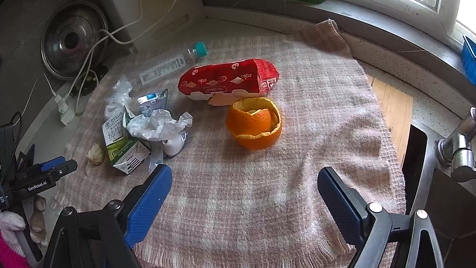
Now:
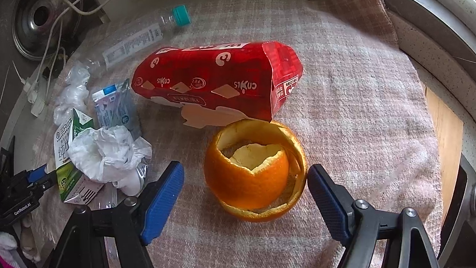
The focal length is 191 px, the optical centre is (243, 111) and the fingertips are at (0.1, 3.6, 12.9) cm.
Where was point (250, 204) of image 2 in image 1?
[251, 132]
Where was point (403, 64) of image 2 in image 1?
[351, 66]
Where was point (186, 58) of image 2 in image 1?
[215, 68]
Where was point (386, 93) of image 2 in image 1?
[335, 83]
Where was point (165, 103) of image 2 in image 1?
[198, 98]
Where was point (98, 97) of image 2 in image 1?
[143, 101]
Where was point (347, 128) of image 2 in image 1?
[308, 103]
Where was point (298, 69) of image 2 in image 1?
[276, 74]
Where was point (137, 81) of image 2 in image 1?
[183, 83]
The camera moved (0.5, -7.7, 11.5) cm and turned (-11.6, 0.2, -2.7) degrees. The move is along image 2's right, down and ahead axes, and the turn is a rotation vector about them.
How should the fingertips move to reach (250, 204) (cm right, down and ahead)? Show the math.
Same point in image 1: (251, 132)
Lens distortion: too large to triangulate
Estimated depth: about 10.6 cm
Right of the camera: about 0.4 cm
Down from the camera: about 5.6 cm
Offset = (right, down, depth) - fingertips = (0.4, 5.6, 10.6) - (0.1, 3.6, 12.9) = (0.3, 2.0, -2.3) cm
Would the fingertips close on that exact spot? maybe
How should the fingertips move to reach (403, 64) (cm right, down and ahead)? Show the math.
Same point in image 1: (351, 66)
Lens distortion: too large to triangulate
Estimated depth: about 17.3 cm
Right of the camera: about 20.3 cm
Down from the camera: about -6.0 cm
Offset = (right, down, depth) - fingertips = (20.3, -6.0, 17.3) - (0.1, 3.6, 12.9) = (20.2, -9.6, 4.4) cm
Would the fingertips close on that exact spot? no
